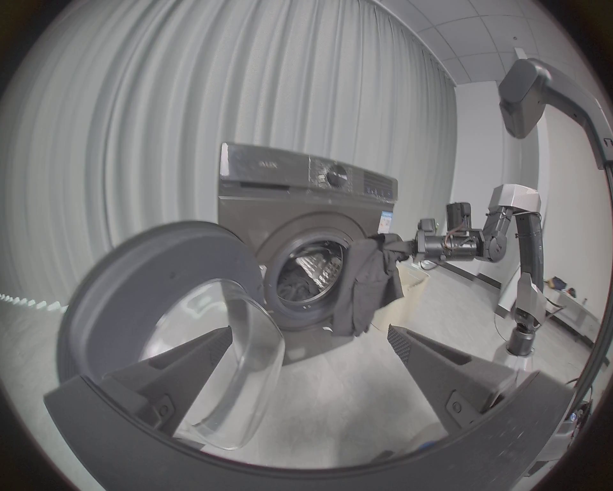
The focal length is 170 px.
(1) In the actual world, the spot at pixel column 395, row 121 is how far from the spot at pixel column 193, row 303, in centimetres? A rough figure will do. Write numbers in words.
Solution: one hundred sixty-nine centimetres
(2) In the actual world, the spot at pixel column 450, row 290 is how far from the spot at pixel column 290, row 196, in centimetres? A rough figure will do. Write numbers in words.
Solution: two hundred five centimetres
(3) In the actual world, the spot at pixel column 422, row 151 is how far from the spot at pixel column 438, row 253, in centimetres? A rough figure will do. Write numbers in words.
Solution: one hundred sixty-eight centimetres
(4) Of the spot at pixel column 450, row 290 and the spot at pixel column 318, row 319, which sits deeper in the scene?
Solution: the spot at pixel column 450, row 290
